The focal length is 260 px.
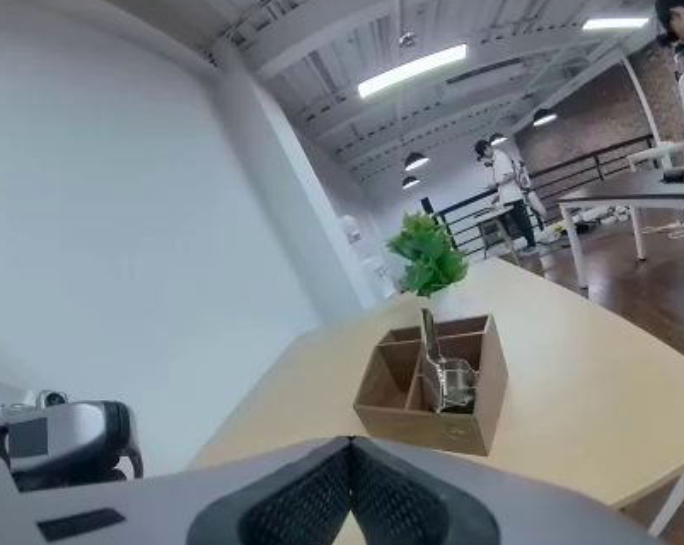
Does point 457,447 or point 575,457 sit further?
point 457,447

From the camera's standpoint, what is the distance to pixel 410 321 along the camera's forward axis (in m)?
0.78

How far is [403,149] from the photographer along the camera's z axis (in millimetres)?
4892

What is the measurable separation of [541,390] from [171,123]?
1.62 meters

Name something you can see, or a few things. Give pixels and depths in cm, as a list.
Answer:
- green plant (425,254): 60.3 cm

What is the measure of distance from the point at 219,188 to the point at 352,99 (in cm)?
288.1

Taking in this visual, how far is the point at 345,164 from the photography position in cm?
493.1

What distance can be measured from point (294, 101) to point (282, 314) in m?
2.75

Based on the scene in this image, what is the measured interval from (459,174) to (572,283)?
3.86 meters

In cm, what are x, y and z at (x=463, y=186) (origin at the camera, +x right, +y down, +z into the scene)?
(246.6, -184.0, 498.5)

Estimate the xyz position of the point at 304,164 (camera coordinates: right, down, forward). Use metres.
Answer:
(-0.286, -0.822, 1.916)

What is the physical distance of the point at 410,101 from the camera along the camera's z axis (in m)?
3.91

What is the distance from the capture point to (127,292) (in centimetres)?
62.3

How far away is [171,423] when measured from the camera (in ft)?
1.82

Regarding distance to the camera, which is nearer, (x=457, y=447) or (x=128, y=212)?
(x=457, y=447)

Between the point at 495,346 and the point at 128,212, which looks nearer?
the point at 495,346

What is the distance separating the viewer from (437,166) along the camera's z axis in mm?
4941

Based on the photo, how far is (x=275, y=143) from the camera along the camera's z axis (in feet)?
5.31
